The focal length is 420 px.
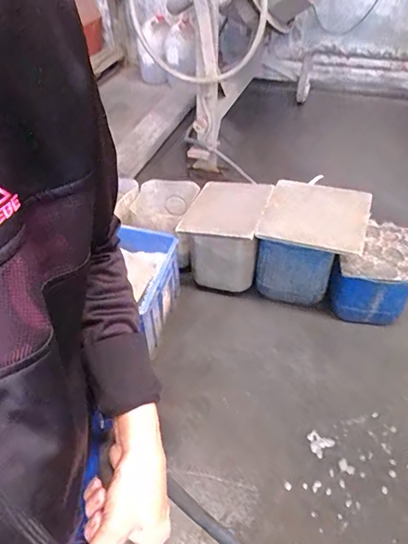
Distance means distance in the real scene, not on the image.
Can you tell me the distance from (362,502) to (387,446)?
200 mm

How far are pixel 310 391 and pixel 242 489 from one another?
416 millimetres

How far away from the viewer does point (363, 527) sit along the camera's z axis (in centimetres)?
115.7

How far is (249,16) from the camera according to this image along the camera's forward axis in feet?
6.324

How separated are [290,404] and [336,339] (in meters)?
0.326

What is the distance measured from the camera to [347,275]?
1510 mm

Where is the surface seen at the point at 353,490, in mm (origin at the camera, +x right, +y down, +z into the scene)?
(436, 639, 1222)

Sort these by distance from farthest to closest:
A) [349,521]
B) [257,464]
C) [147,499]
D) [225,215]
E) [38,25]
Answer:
[225,215], [257,464], [349,521], [147,499], [38,25]

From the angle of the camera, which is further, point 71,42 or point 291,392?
point 291,392

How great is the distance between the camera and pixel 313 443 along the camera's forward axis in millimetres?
1317

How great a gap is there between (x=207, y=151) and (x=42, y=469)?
2.190 m

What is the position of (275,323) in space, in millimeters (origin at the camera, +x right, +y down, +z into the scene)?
(289, 211, 1701)

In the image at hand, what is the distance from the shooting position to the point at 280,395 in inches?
57.45

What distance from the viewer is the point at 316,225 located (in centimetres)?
145.2

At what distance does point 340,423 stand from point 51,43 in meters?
1.409

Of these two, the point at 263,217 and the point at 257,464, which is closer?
the point at 257,464

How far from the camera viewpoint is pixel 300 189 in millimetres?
1670

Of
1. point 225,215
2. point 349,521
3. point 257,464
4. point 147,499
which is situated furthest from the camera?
point 225,215

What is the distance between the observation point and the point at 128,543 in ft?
1.148

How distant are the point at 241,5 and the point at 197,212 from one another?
3.516 ft

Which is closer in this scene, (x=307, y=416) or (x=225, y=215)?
(x=307, y=416)

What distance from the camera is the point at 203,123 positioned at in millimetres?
2276

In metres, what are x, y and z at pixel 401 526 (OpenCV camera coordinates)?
(0.551, 0.709, 1.164)
